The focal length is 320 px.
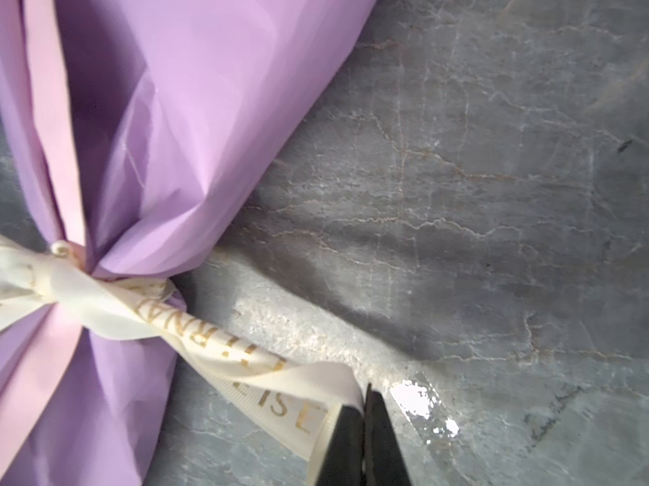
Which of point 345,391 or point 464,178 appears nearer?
point 345,391

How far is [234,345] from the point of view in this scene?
105 mm

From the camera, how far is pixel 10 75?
10.9 centimetres

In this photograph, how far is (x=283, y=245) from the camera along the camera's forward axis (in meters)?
0.159

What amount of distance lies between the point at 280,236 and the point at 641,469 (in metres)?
0.179

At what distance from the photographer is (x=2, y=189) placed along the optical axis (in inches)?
8.43

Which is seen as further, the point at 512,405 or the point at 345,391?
the point at 512,405

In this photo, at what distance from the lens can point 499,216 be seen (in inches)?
5.00

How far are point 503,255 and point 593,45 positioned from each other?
83 mm

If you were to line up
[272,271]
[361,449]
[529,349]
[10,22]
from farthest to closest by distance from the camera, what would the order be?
[272,271]
[529,349]
[10,22]
[361,449]

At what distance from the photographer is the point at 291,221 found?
157mm

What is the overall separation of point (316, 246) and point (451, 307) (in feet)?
0.219

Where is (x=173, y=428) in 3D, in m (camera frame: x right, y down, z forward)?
(-0.082, 0.096, 0.194)

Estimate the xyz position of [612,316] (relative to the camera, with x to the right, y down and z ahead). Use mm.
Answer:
(116, 28, 118)

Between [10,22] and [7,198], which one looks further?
[7,198]

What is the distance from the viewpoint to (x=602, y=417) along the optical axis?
123 millimetres

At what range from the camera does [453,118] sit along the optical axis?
128 mm

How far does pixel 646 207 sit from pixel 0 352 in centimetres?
24.7

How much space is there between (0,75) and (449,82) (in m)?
0.153

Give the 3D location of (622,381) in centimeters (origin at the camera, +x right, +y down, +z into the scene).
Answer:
(12.1, 5.3, 11.9)

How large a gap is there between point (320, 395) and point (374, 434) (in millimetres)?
22

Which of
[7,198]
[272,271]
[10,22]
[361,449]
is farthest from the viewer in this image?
[7,198]

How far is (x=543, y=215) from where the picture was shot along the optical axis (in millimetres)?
122
